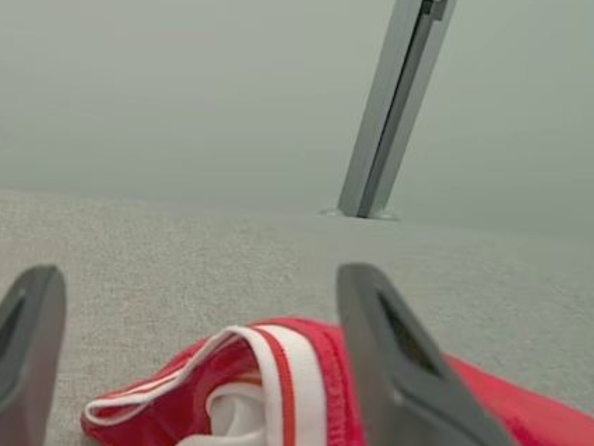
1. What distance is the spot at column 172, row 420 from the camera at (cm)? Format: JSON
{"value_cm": 21.7}
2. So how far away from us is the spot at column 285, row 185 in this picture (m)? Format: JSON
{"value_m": 0.789}
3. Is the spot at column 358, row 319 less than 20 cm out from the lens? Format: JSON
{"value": true}
